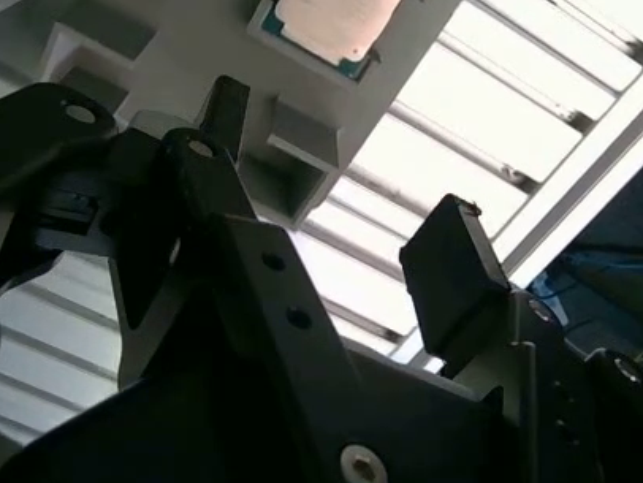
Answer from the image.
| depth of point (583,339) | 145.4 cm |
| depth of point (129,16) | 26.4 cm |
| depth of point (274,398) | 6.9 cm |
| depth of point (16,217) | 9.3 cm |
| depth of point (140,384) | 7.4 cm |
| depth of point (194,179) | 10.0 cm |
